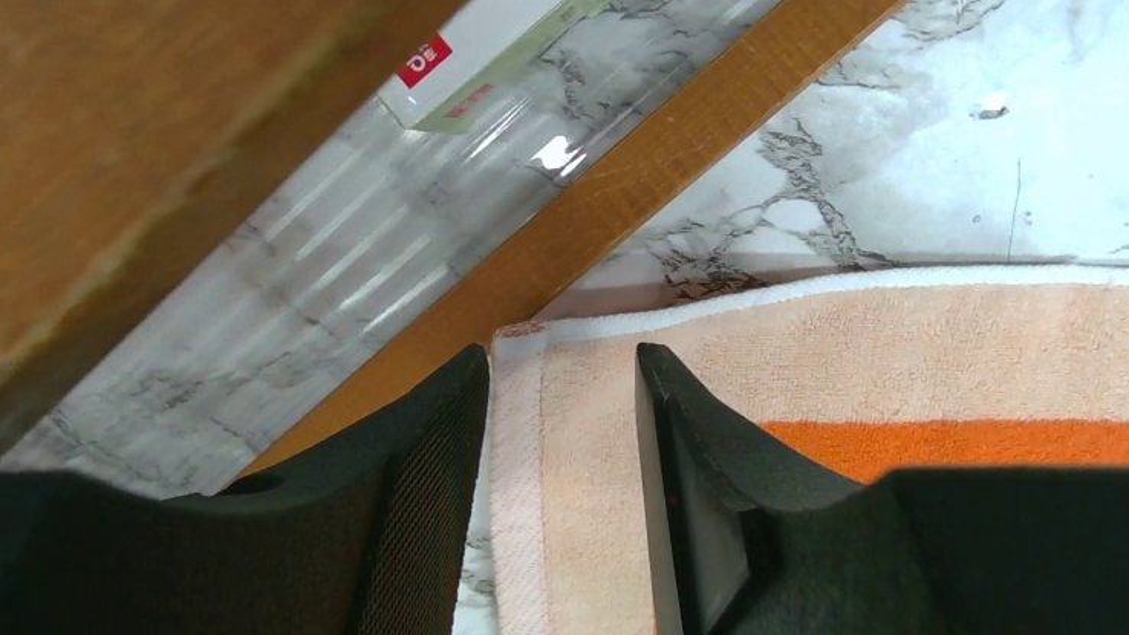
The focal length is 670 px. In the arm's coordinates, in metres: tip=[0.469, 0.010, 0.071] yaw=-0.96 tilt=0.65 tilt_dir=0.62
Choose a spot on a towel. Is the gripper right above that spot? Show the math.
Towel: pixel (1053, 363)
Going straight down, the gripper lands at: (566, 313)
Error right in the picture ~ 0.154 m
Error up in the picture ~ -0.022 m
Picture right, in the arm's axes = (cos(yaw), sin(yaw)) = (cos(-0.96), sin(-0.96)) = (0.574, -0.819)
Picture up, in the arm's axes = (-sin(yaw), cos(yaw)) = (0.819, 0.574)
Move = error right * picture right + error up * picture up = 0.154 * (0.574, -0.819) + (-0.022) * (0.819, 0.574) = (0.070, -0.139) m
New position = tip + move = (0.469, 0.010) + (0.070, -0.139) = (0.539, -0.129) m
Distance to move = sqrt(0.070**2 + (-0.139)**2) = 0.156 m
Lined up (within 0.02 m)? 0.156 >= 0.02, so no
